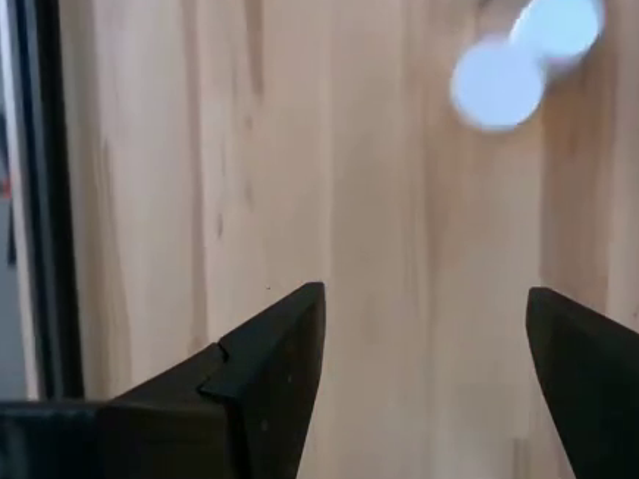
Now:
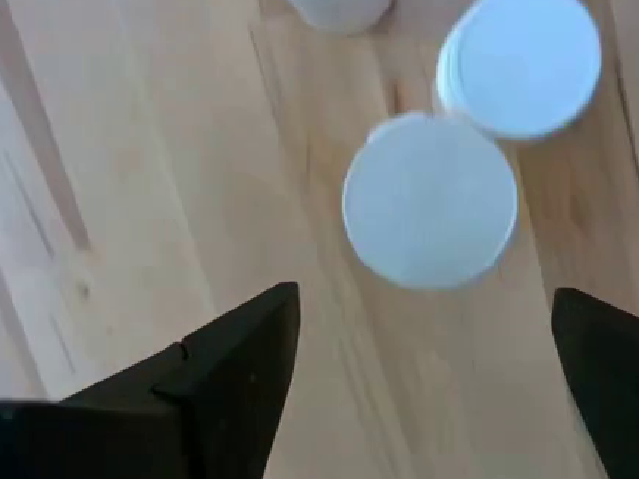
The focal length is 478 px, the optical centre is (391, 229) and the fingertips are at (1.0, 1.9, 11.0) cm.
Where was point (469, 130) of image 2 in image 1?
[526, 50]
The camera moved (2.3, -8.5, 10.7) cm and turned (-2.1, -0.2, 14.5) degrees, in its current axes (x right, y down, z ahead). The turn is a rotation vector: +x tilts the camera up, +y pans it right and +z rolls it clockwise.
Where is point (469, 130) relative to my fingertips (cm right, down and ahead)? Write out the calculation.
In image 1: (526, 50)
Lens distortion: small
Without the rotation = (526, 50) rotated by (2.1, 0.2, -14.5) degrees = (478, 1)
Parallax in y = 1 - 130 = -129 px
Pixels from centre = 1 - 229 = -228 px
Depth = (focal length * move down - pixels from centre * move ahead) / parallax = (478 * (-8.5) - (-228) * 10.7) / (-129) = (-4063 - (-2439.6)) / (-129) = -1623.4 / (-129) = 12.6 cm
Right of the camera = (x - centre x) * depth / focal length = (469 - 391) * 12.6 / 478 = 2.1 cm
Down from the camera = (y - centre y) * depth / focal length = (130 - 229) * 12.6 / 478 = -2.6 cm
From the fingertips = (right, down, depth) - fingertips = (2.1, -2.6, 12.6) - (1.0, 1.9, 11.0) = (1.1, -4.5, 1.6) cm
Would closing now pinch that exact spot? no
